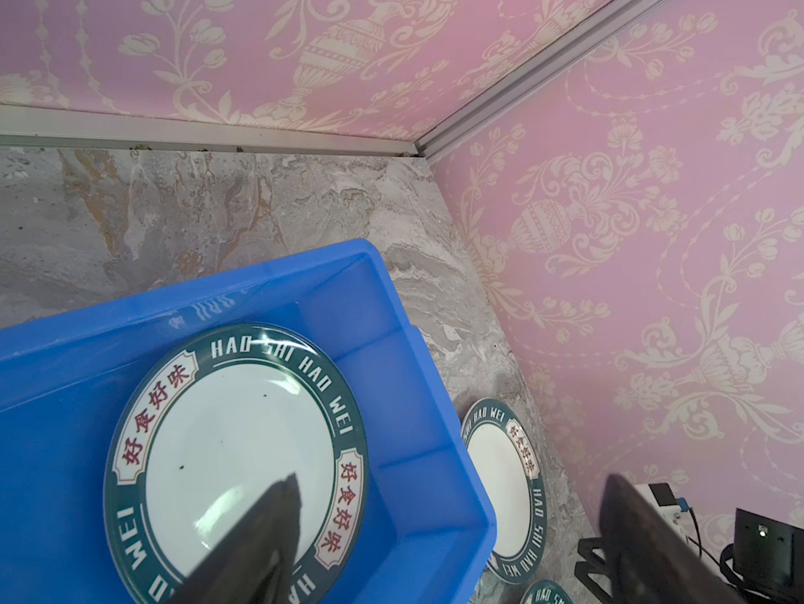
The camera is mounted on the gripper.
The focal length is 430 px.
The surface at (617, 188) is 9.2 in above the work surface.
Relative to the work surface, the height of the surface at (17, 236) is 0.0 in.
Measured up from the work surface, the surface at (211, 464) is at 0.7 in.
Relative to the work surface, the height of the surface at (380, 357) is 2.7 in.
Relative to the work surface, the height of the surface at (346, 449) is 1.1 in.
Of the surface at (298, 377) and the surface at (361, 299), the surface at (361, 299) is higher.
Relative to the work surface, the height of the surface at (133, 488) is 1.0 in.
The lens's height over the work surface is 12.5 in.
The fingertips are 9.9 in off the work surface.
